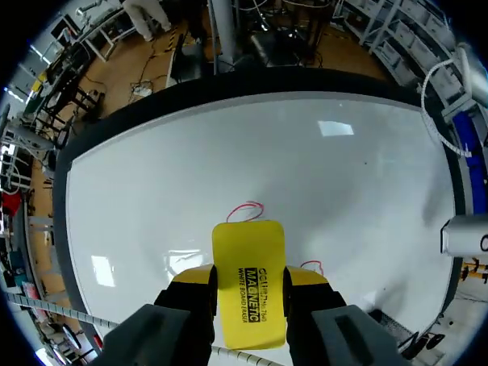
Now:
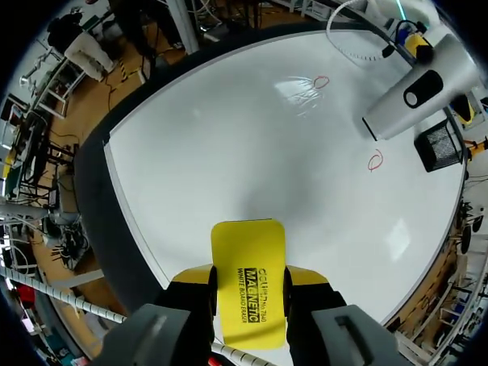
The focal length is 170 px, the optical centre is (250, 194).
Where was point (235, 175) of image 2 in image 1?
[117, 270]
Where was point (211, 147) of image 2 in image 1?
[109, 239]
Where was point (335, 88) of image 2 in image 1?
hidden
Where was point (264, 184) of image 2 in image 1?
[132, 289]
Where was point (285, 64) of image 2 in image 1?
[213, 162]
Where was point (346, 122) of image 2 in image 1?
hidden
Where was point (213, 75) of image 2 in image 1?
[136, 151]
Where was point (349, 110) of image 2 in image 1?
hidden
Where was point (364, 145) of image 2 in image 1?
hidden
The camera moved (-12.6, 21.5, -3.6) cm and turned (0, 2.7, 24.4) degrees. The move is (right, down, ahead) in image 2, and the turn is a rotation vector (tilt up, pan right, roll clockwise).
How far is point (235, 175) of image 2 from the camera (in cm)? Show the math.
Match in image 1: (117, 270)
Lens distortion: too large to triangulate
Depth ≈ 20.8 cm
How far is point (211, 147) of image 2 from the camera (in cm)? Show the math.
Match in image 1: (109, 239)
Lens distortion: too large to triangulate
Depth ≈ 21.4 cm
